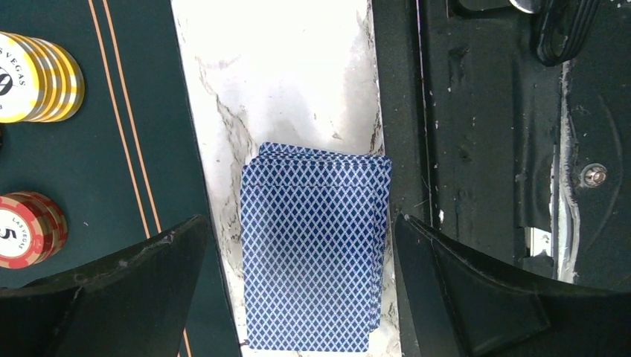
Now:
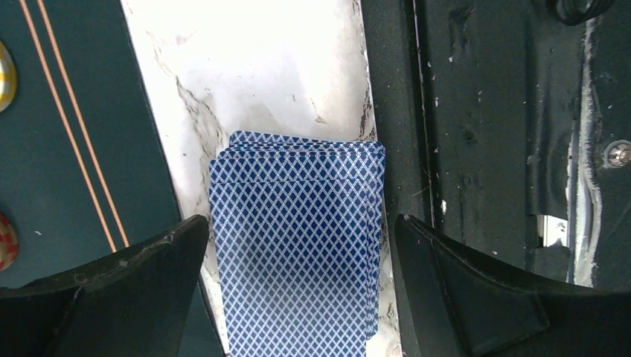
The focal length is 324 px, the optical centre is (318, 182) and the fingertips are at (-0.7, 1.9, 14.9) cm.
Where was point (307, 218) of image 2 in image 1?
[323, 219]
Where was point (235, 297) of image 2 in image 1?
[256, 287]
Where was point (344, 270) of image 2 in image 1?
[353, 266]
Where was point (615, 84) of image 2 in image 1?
[588, 116]
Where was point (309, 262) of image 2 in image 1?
[322, 257]
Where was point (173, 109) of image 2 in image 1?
[212, 122]
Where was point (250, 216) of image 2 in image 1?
[274, 214]
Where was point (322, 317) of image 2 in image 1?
[331, 309]
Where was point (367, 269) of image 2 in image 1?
[372, 266]
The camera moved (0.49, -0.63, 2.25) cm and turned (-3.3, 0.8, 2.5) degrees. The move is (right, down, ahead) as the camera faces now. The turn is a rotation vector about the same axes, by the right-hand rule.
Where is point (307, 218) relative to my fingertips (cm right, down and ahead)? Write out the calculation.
In image 1: (323, 219)
Lens distortion: small
Without the rotation = (323, 219) rotated by (3.3, -0.8, -2.5) degrees = (320, 200)
Parallax in y = 200 - 218 = -18 px
Pixels from centre = 200 - 182 = 18 px
Depth = (focal length · move down - pixels from centre · move ahead) / parallax = (324 · (-0.63) - 18 · 2.25) / (-18) = (-204.12 - 40.5) / (-18) = -244.62 / (-18) = 13.6 cm
Right of the camera = (x - centre x) · depth / focal length = (307 - 318) · 13.6 / 324 = -0.5 cm
Down from the camera = (y - centre y) · depth / focal length = (218 - 182) · 13.6 / 324 = 1.5 cm
Offset = (right, down, depth) - fingertips = (-0.5, 1.5, 13.6) - (-0.7, 1.9, 14.9) = (0.2, -0.4, -1.3) cm
If I closed now, would that point be between the fingertips? maybe
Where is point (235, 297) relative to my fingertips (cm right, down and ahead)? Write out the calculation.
In image 1: (256, 287)
Lens distortion: small
Without the rotation = (256, 287) rotated by (3.3, -0.8, -2.5) degrees = (257, 270)
Parallax in y = 270 - 297 = -27 px
Pixels from centre = 270 - 182 = 88 px
Depth = (focal length · move down - pixels from centre · move ahead) / parallax = (324 · (-0.63) - 88 · 2.25) / (-27) = (-204.12 - 198) / (-27) = -402.12 / (-27) = 14.9 cm
Right of the camera = (x - centre x) · depth / focal length = (235 - 318) · 14.9 / 324 = -3.8 cm
Down from the camera = (y - centre y) · depth / focal length = (297 - 182) · 14.9 / 324 = 5.3 cm
Offset = (right, down, depth) - fingertips = (-3.8, 5.3, 14.9) - (-0.7, 1.9, 14.9) = (-3.1, 3.4, 0.0) cm
If I closed now, would that point be between the fingertips? no
